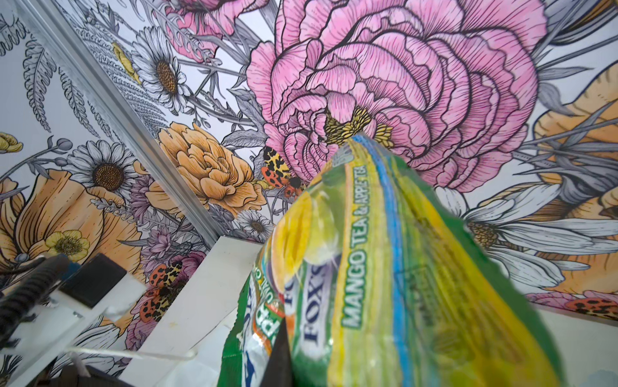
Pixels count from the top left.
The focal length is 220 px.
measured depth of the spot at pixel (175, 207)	569 mm.
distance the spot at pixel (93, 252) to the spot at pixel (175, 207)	180 mm.
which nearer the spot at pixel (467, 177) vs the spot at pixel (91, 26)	The spot at pixel (467, 177).
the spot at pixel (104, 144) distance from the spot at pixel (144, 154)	67 mm.
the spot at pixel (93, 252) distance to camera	430 mm.
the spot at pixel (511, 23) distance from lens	182 mm.
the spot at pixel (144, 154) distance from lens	480 mm.
